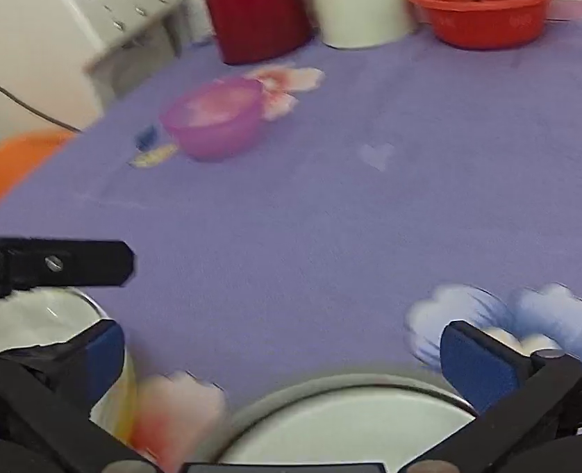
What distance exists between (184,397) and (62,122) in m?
0.716

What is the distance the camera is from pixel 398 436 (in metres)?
0.174

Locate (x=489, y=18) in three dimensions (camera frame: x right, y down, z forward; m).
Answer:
(0.208, -0.224, 0.477)

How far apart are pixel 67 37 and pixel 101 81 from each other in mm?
96

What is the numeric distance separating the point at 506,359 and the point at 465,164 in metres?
0.291

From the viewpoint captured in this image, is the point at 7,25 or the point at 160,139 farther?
the point at 7,25

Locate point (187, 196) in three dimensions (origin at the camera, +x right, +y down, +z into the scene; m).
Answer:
(-0.086, -0.032, 0.424)

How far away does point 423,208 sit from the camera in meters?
0.339

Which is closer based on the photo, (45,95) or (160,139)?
(160,139)

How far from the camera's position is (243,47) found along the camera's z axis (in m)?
0.653

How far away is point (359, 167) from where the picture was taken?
0.397 meters

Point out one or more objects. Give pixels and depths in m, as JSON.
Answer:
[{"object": "white plate", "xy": [342, 428], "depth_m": 0.182}, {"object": "metal bowl", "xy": [29, 328], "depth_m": 0.297}]

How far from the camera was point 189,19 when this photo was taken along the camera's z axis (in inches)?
33.67

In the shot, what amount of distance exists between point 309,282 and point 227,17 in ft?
1.516

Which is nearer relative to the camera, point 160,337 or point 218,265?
point 160,337

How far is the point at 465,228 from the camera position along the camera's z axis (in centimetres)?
31.4

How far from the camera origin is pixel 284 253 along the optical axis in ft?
1.112

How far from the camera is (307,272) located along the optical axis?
32.2 centimetres
